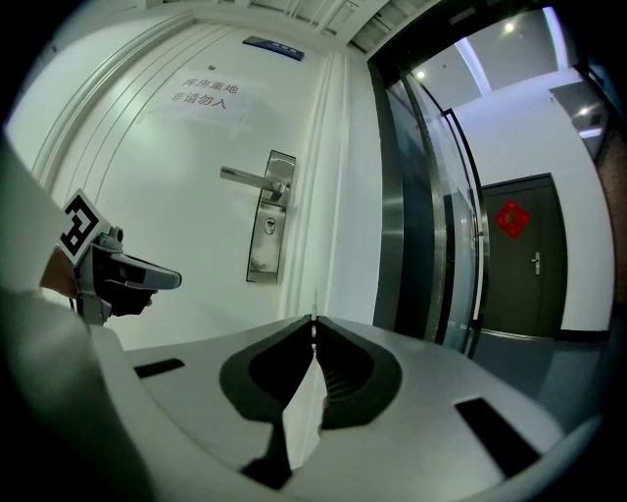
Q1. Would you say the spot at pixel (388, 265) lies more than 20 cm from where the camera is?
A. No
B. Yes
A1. B. Yes

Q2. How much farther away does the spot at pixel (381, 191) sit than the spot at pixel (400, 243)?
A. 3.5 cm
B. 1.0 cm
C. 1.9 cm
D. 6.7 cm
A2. D. 6.7 cm

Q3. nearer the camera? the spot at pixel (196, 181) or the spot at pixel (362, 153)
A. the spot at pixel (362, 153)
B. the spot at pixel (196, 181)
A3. B. the spot at pixel (196, 181)

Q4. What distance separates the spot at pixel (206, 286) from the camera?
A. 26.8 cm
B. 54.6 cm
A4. A. 26.8 cm

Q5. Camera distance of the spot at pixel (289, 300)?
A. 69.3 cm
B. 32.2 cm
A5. B. 32.2 cm

